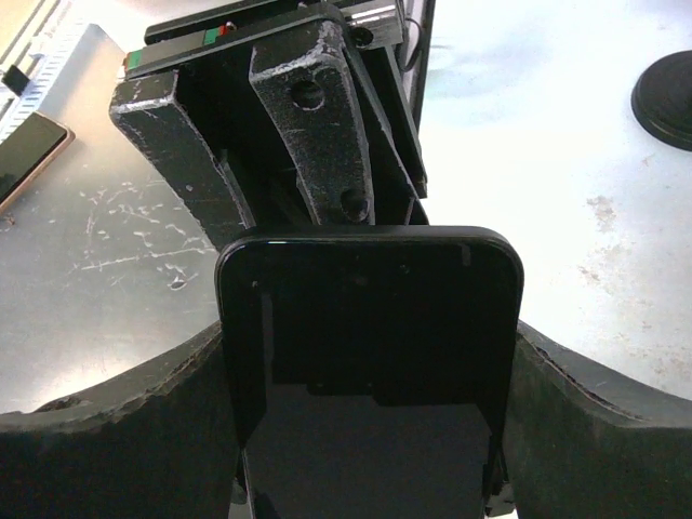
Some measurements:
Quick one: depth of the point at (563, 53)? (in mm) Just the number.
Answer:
463
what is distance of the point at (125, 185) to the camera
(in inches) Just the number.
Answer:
19.8
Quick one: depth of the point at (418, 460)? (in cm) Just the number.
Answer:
12.0
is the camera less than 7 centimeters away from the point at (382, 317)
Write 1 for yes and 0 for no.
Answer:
0
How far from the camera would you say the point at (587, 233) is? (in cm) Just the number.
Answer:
37.2
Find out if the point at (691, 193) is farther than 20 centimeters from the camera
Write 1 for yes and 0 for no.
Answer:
1
